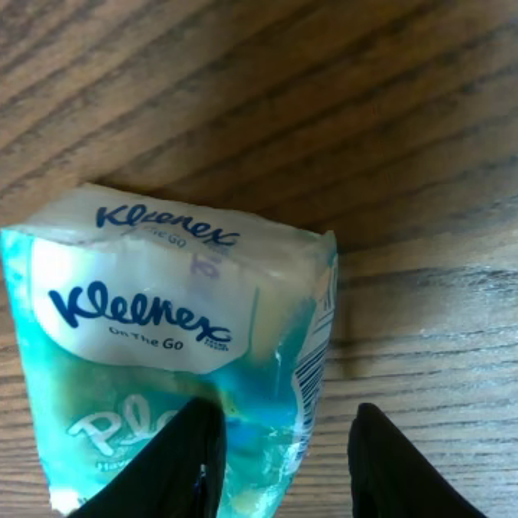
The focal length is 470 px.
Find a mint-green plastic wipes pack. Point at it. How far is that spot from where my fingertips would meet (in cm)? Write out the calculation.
Where the fingertips would meet: pixel (275, 425), depth ~ 9.5 cm
Mint-green plastic wipes pack: pixel (171, 294), depth ~ 7.8 cm
Forward = object depth - fingertip depth = 7.8 - 9.5 = -1.7 cm
Right of the fingertips ~ -1.7 cm
Down from the fingertips ~ -2.8 cm
Total distance = sqrt(forward**2 + right**2 + down**2) = sqrt((-1.7)**2 + (-1.7)**2 + (-2.8)**2) = 3.7 cm
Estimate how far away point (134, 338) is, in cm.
8.2
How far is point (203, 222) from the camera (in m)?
0.086
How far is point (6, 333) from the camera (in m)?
0.123
